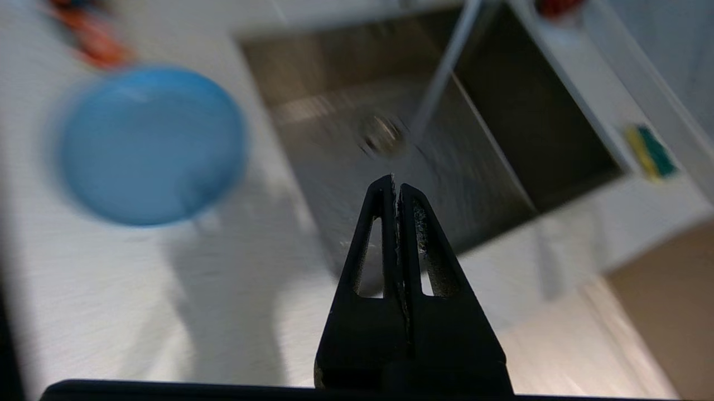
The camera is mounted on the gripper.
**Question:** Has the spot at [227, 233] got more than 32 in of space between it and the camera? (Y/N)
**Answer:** N

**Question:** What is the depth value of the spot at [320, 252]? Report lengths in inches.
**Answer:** 17 in

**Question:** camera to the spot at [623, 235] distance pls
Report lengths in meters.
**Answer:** 0.52 m

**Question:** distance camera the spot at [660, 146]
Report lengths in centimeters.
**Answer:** 57 cm

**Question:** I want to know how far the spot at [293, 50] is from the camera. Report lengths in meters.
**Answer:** 0.58 m

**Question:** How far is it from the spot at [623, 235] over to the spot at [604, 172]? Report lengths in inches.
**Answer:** 5 in

